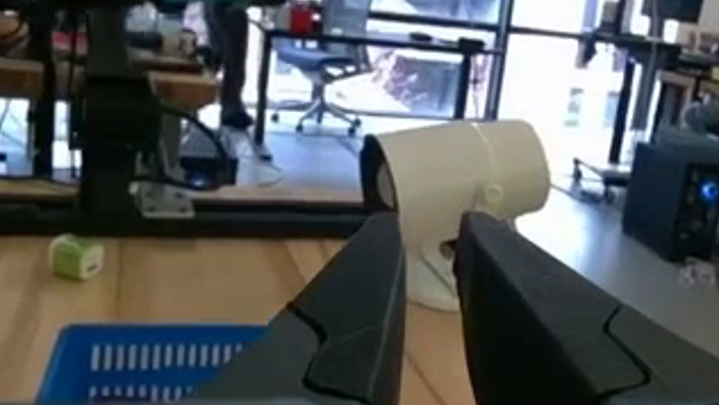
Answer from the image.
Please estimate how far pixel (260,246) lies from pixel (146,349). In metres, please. 0.302 metres
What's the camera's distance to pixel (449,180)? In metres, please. 0.633 metres
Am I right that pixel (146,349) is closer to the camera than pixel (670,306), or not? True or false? true
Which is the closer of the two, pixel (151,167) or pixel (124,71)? pixel (124,71)
